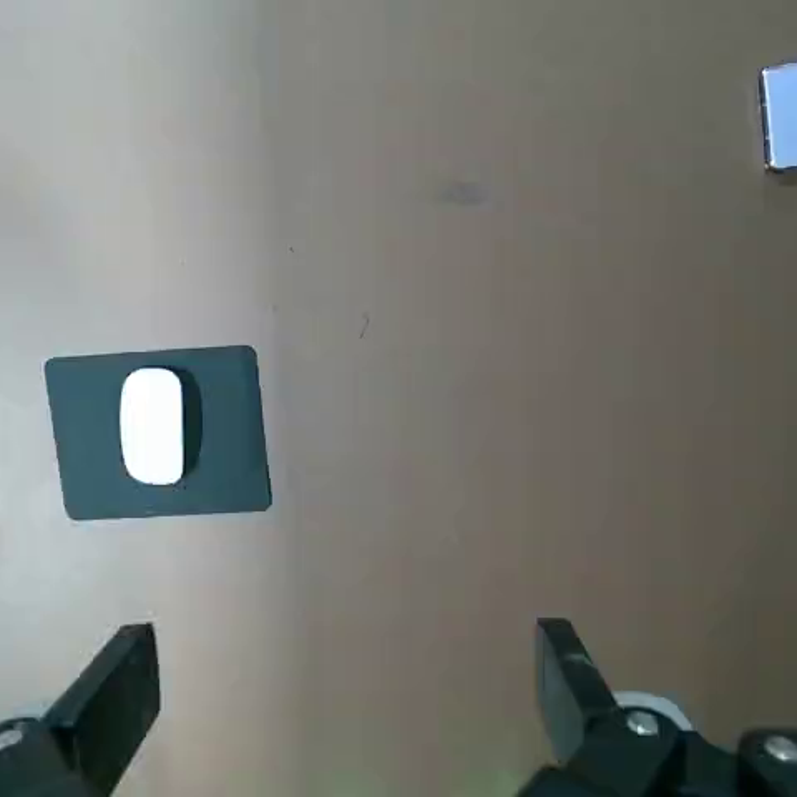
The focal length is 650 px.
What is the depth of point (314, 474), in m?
0.63
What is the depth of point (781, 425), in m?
0.60
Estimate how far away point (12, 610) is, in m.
0.66
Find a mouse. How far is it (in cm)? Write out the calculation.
Pixel: (150, 397)
Endpoints: (151, 367), (151, 484)
Apparent span = 484 - 367 = 117 px
True span ≈ 11.2 cm
Depth = focal length * true span / apparent span = 650 * 11.2 / 117 = 62.2 cm
